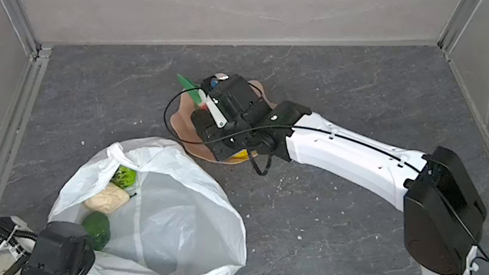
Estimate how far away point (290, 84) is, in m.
1.143
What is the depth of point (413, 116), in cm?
108.0
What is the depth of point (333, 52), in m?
1.217
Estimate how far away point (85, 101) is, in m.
1.102
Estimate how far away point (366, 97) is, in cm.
111.7
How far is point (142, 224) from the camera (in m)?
0.893
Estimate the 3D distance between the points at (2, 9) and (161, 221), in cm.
68.2
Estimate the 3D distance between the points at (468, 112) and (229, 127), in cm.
74.9
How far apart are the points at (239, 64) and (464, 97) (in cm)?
61.7
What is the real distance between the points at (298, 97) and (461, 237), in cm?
63.9
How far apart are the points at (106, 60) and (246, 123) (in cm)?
64.7
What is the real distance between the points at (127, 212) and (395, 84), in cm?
74.9
